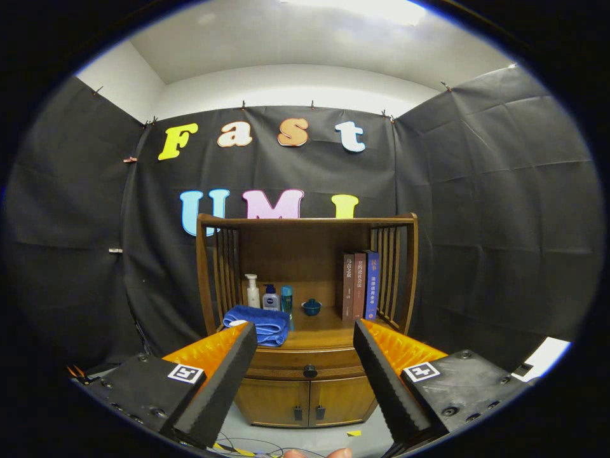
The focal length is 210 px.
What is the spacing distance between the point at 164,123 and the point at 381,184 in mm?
1699

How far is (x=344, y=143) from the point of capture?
1262 millimetres

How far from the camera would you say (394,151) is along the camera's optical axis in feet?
4.208

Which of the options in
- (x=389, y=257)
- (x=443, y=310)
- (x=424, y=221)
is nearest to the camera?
(x=389, y=257)

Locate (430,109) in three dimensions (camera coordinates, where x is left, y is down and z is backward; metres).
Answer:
(-0.816, -0.913, -0.957)

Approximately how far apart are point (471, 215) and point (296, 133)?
3.827 feet

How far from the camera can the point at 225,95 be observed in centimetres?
128.0

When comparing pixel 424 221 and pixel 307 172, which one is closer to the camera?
pixel 424 221

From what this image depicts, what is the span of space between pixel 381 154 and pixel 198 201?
1220 mm

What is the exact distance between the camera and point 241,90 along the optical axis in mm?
1304

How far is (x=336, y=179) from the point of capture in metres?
1.216

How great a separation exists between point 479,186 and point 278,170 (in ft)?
3.605

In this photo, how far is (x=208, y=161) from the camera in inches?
45.49

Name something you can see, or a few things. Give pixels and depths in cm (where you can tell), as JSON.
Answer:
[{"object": "folded blue towel", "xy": [259, 325]}, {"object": "small blue bowl", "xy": [312, 306], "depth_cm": 68.4}, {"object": "countertop", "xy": [321, 334], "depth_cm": 53.4}, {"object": "small dark knob", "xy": [310, 370], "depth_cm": 41.4}]

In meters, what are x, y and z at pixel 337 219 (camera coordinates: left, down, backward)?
(-0.075, -0.026, -0.472)

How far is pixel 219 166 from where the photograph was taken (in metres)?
1.164

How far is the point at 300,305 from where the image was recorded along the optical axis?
2.576 ft

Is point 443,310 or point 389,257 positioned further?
point 443,310
